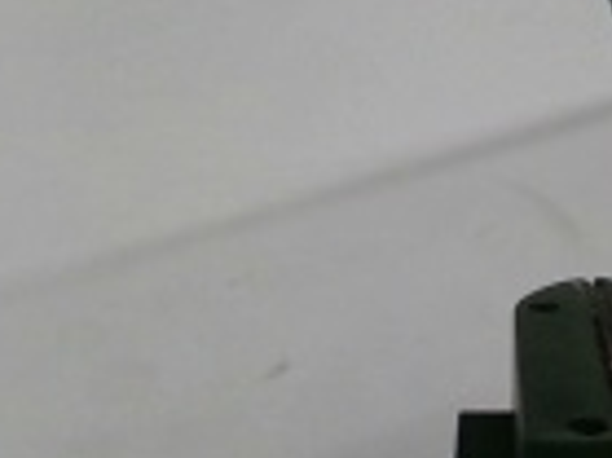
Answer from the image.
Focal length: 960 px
From this vantage point, how far off is the white tabletop seen at (50, 222)? Round it.
Answer:
20 cm.
In terms of distance to the camera, which is greater: the spot at pixel (231, 94) or the spot at pixel (239, 416)?
Answer:
The spot at pixel (231, 94).
From the camera, how far is the spot at pixel (200, 178)? Round it.
Answer:
21 cm.
